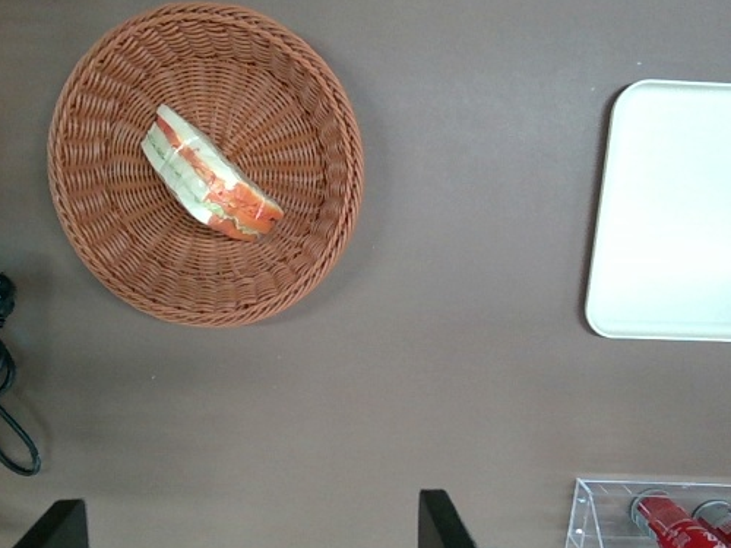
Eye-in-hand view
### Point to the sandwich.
<209, 179>

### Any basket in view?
Yes

